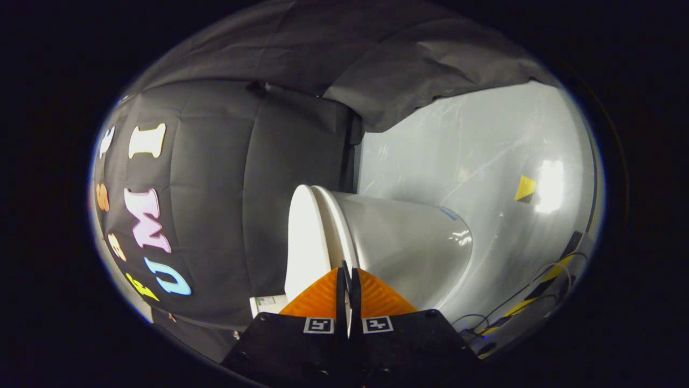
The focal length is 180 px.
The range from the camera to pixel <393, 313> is 7 cm.
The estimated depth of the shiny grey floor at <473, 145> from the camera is 35 cm.
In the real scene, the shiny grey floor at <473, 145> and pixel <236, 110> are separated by 80 cm, point to point.
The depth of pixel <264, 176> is 61 cm.
